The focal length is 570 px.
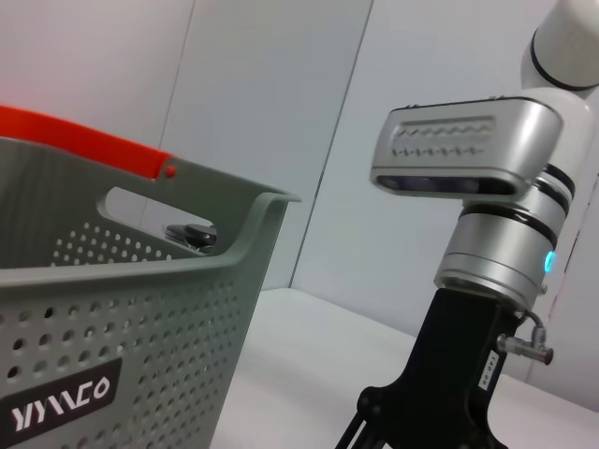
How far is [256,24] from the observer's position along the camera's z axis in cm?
67.9

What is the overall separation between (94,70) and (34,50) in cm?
6.0

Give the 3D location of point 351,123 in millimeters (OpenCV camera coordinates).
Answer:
(93, -170, 918)

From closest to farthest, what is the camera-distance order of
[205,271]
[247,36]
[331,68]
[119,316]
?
[119,316]
[205,271]
[247,36]
[331,68]

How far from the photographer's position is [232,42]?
65.0cm

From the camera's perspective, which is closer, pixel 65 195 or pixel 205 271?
pixel 205 271

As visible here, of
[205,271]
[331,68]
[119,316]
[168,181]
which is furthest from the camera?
[331,68]

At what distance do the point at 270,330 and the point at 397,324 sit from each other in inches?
10.40

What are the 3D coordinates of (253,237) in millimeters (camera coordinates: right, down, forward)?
(-21, 5, 300)

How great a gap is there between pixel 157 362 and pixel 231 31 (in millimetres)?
470

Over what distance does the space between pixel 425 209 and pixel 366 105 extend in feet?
0.626

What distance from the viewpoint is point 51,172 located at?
1.484 feet

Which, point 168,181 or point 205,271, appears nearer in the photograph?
point 205,271

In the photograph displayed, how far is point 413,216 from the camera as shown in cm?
87.9

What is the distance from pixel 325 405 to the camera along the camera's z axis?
21.26 inches

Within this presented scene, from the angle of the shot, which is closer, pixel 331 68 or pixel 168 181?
pixel 168 181

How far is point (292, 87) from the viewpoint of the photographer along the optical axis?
78.3 cm

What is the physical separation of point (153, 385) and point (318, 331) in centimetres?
50.0

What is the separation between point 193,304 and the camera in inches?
11.13

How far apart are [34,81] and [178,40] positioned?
0.166m

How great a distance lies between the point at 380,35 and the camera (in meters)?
0.901

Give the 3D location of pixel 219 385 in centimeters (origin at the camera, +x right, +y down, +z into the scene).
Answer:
(-4.4, 9.4, 34.2)

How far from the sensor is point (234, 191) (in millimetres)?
394
